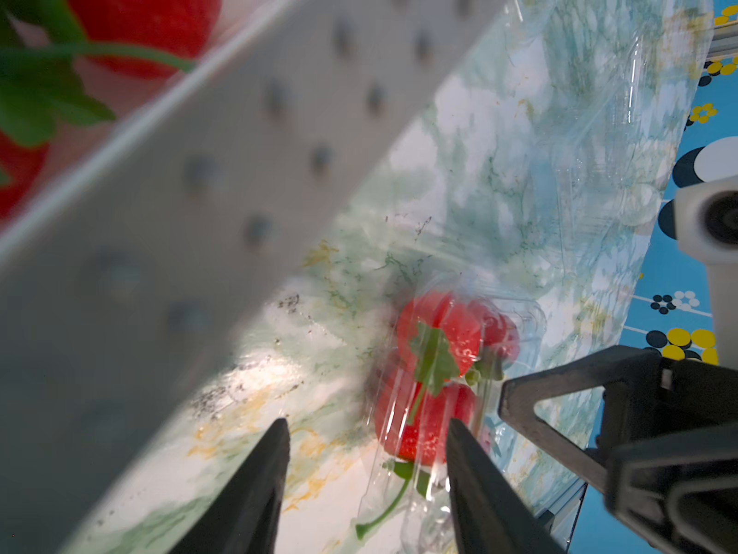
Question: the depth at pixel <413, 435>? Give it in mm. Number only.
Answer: 142

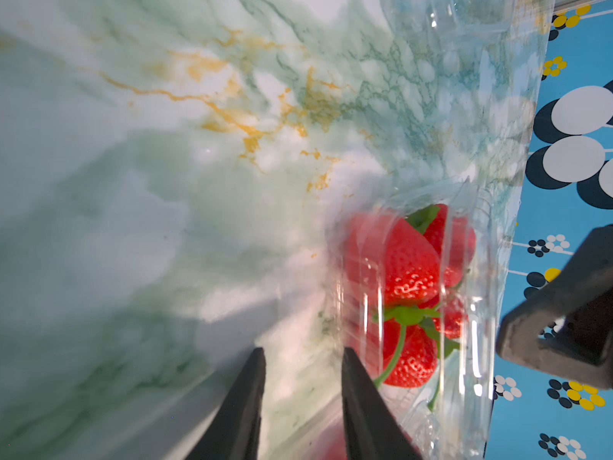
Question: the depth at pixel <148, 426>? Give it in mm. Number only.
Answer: 76

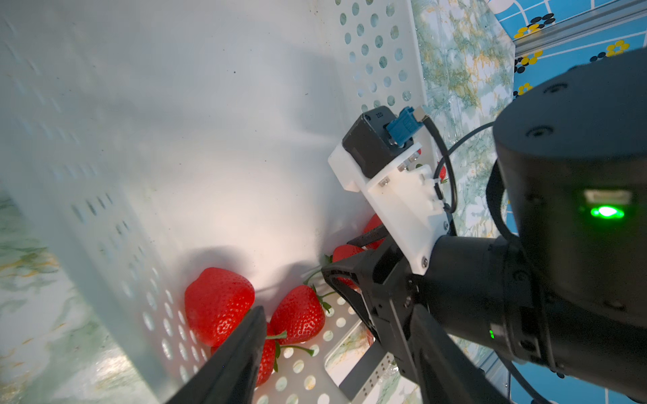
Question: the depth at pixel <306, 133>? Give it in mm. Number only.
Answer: 211

